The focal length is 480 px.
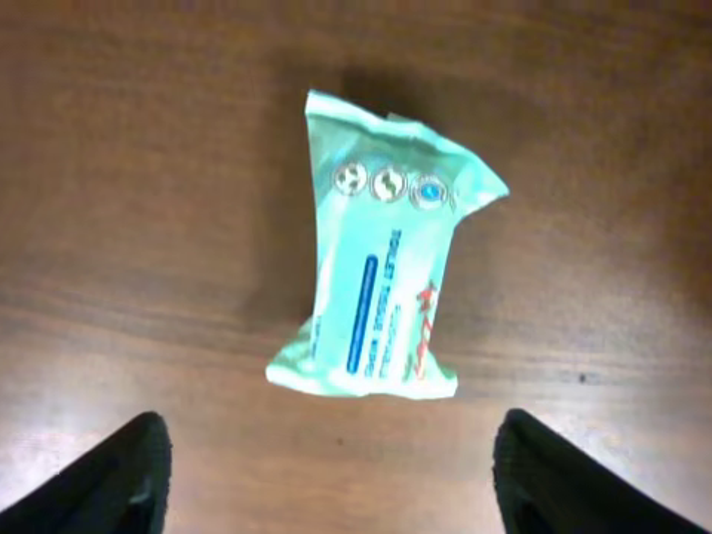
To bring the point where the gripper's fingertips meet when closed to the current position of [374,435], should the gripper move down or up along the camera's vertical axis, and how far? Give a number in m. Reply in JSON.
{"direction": "down", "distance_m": 0.054}

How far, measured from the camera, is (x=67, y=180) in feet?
0.704

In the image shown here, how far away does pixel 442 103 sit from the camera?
0.211 m

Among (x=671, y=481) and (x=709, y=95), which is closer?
(x=709, y=95)

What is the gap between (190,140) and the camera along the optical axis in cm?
21.2

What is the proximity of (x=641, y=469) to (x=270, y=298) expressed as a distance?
0.717 feet

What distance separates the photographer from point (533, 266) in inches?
9.07

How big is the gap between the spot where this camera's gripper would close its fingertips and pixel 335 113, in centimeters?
11.9

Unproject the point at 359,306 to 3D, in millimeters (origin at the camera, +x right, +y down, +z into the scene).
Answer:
(1, 14, 176)

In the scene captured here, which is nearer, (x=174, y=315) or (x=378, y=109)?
(x=378, y=109)

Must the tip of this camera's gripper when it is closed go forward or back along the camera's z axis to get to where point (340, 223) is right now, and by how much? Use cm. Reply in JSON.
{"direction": "forward", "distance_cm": 7.5}

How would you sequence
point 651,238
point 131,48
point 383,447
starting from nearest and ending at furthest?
point 131,48 < point 651,238 < point 383,447

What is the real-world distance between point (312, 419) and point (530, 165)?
16.3 centimetres

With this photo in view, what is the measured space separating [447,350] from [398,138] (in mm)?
114

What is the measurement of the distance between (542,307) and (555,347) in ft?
0.075

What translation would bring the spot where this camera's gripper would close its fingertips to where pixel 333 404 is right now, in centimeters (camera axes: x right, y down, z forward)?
(-0.9, 3.6, 15.0)

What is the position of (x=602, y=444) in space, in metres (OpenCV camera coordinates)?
(0.131, 0.094, 0.256)

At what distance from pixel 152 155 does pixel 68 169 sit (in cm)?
3.9

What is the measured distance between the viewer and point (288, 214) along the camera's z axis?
221mm

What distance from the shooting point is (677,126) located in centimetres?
21.6

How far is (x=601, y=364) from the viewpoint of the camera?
24.4cm

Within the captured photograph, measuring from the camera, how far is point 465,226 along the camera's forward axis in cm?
22.5

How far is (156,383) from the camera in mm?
240

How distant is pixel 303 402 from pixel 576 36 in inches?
8.27

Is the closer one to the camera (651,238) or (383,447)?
(651,238)

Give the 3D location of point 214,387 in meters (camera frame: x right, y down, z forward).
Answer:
(-0.072, 0.061, 0.241)

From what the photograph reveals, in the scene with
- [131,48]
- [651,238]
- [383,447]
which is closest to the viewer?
[131,48]
